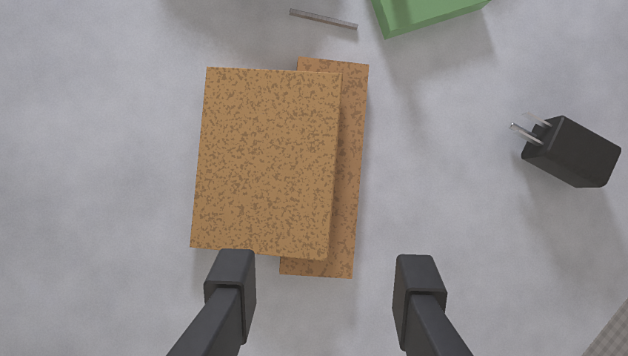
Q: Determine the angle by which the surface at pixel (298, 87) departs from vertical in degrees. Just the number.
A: 77
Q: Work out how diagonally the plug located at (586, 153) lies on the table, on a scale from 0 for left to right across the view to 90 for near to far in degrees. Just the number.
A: 27
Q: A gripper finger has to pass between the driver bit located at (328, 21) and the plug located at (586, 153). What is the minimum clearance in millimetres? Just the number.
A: 117
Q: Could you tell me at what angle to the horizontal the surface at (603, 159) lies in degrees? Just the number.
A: 0
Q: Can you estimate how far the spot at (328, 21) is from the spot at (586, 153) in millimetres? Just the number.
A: 179
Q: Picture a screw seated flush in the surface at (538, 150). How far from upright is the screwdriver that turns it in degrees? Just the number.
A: 90
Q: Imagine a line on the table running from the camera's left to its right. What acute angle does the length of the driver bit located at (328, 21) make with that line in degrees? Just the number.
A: 11
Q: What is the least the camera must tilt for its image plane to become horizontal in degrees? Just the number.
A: 6
